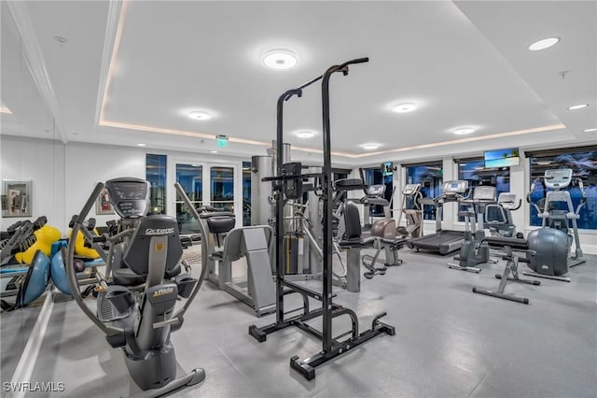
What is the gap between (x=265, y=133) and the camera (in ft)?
21.2

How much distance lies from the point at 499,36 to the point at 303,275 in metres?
3.33

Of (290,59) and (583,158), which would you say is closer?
(290,59)

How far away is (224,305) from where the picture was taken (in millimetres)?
3328

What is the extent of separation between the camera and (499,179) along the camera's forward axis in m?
7.52

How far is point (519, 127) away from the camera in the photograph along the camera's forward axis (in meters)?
6.00

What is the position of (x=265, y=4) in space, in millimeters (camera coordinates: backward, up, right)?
(-2148, 1442, -245)

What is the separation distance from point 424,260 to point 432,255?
56 centimetres

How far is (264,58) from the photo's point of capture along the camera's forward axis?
296 cm

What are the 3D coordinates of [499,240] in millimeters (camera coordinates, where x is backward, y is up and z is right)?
(-3773, -540, 2617)

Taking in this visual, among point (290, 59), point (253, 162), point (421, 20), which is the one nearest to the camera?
point (421, 20)

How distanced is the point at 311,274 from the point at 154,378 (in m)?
2.67

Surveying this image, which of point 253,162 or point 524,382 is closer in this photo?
point 524,382

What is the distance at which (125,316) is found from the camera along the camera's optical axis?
1812 mm

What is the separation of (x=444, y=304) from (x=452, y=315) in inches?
13.0

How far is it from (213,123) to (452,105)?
4.22 meters

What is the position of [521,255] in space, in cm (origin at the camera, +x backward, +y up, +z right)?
(-583, -114, 450)

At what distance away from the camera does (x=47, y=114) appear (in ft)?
12.1

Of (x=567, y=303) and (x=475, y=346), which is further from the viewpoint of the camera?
(x=567, y=303)

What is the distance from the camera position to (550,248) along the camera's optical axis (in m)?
4.32

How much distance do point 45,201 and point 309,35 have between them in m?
3.35

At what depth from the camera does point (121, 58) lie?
296cm

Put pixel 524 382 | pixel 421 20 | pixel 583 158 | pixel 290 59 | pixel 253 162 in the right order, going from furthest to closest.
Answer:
pixel 583 158, pixel 253 162, pixel 290 59, pixel 421 20, pixel 524 382
